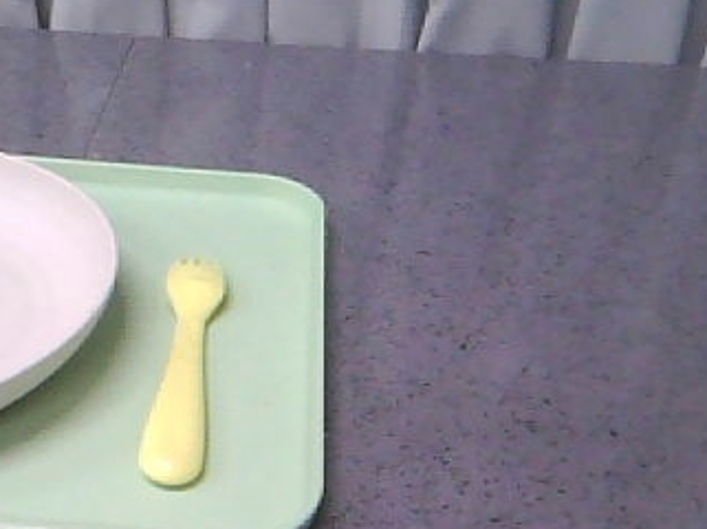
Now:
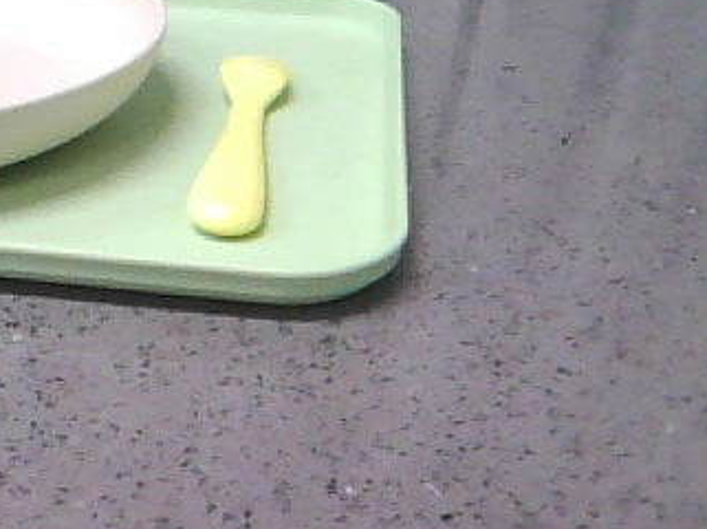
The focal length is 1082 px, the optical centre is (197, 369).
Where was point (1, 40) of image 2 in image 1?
out of view
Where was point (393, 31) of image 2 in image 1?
[318, 220]
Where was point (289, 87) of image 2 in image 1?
[227, 293]
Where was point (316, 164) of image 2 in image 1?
[249, 387]
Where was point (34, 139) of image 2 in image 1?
[6, 399]
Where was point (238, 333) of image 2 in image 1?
out of view
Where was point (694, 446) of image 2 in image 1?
out of view
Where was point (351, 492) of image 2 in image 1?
out of view
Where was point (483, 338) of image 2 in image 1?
out of view
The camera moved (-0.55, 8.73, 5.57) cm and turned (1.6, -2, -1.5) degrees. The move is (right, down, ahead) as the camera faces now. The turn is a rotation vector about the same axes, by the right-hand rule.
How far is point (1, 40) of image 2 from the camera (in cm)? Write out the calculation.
In image 1: out of view, so can't triangulate
Depth ≈ 44.9 cm
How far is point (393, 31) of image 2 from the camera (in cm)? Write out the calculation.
In image 1: (318, 220)
Lens distortion: small
With the camera's turn undone = (318, 220) rotated by (-1.6, 2, 1.5) degrees = (359, 254)
Parallax in y = 254 − 31 = 223 px
Pixels from centre = 254 − 369 = -115 px
Depth = (focal length × move down − pixels from centre × move ahead) ÷ parallax = (1082 × 8.73 − (-115) × 5.57) ÷ 223 = (9445.86 − (-640.55)) ÷ 223 = 10086.41 ÷ 223 = 45.2 cm
